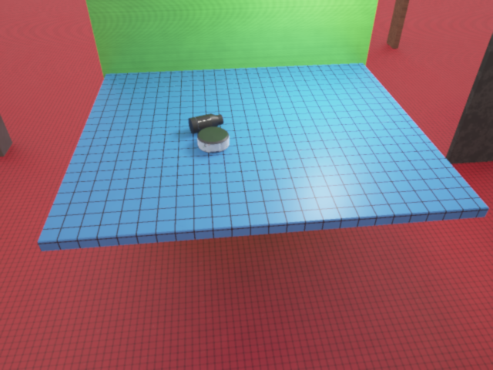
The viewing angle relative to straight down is 51 degrees.
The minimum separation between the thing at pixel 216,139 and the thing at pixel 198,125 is 0.8 inches.
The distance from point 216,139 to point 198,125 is 3.8 inches.
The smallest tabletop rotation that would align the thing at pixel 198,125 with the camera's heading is 66 degrees.
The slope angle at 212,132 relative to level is 0 degrees.
